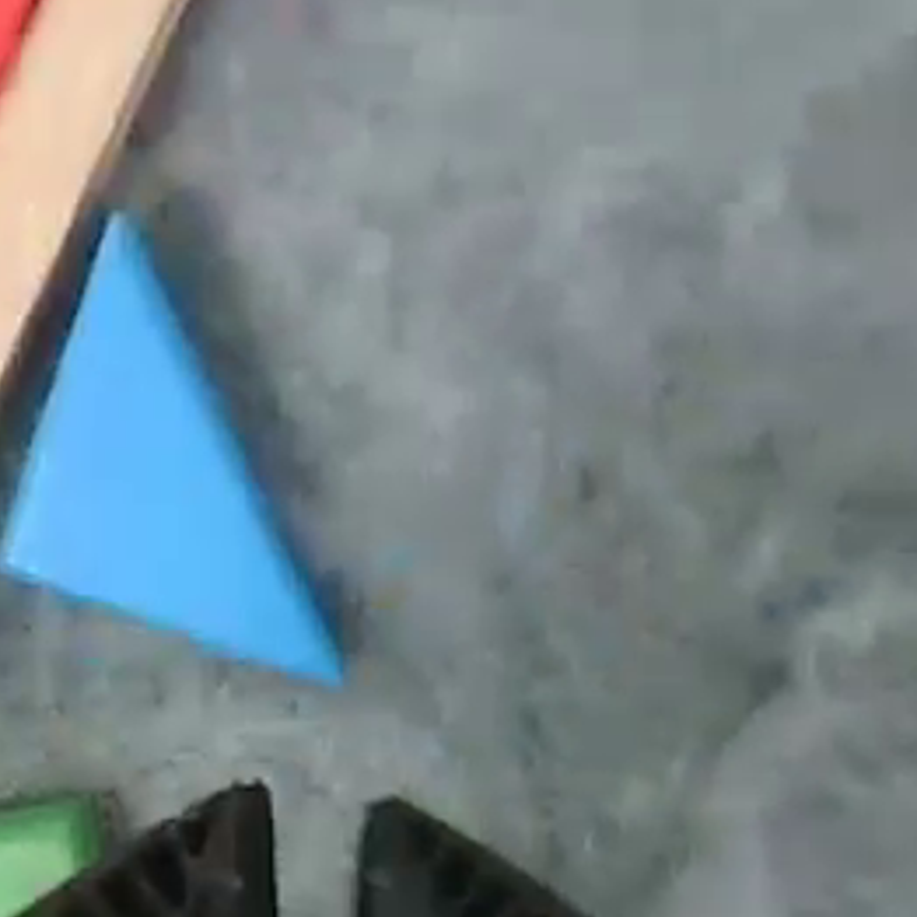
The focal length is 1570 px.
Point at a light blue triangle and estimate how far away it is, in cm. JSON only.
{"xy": [141, 516], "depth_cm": 14.6}
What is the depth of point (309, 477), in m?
0.155
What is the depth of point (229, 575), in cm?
14.7
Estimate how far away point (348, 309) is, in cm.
15.4
